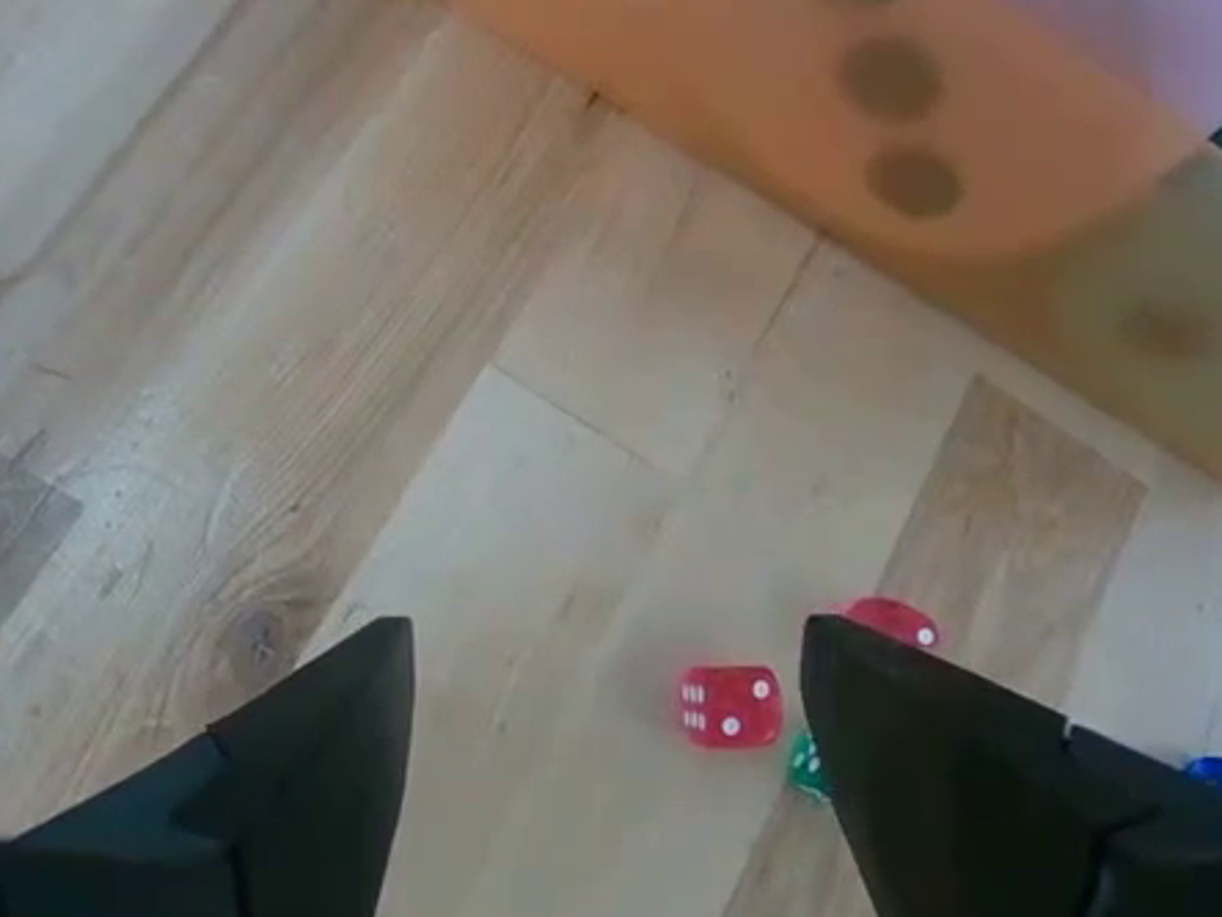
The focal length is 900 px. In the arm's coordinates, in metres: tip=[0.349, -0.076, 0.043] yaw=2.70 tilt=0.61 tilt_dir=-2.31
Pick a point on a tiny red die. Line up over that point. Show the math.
Tiny red die: at (733, 706)
Where the gripper would land: (540, 663)
Error right in the image ≈ 0.032 m
Error up in the image ≈ -0.007 m
Image right, in the arm's axes = (cos(yaw), sin(yaw)) = (cos(2.70), sin(2.70)) = (-0.904, 0.427)
Image up, in the arm's axes = (-sin(yaw), cos(yaw)) = (-0.427, -0.904)
Move = error right × image right + error up × image up = 0.032 × (-0.904, 0.427) + (-0.007) × (-0.427, -0.904) = (-0.026, 0.020) m
New position = tip + move = (0.349, -0.076) + (-0.026, 0.020) = (0.323, -0.056) m
Length of the move = √((-0.026)² + 0.020²) = 0.033 m
Already lined up (within 0.02 m)? 0.033 ≥ 0.02, so no
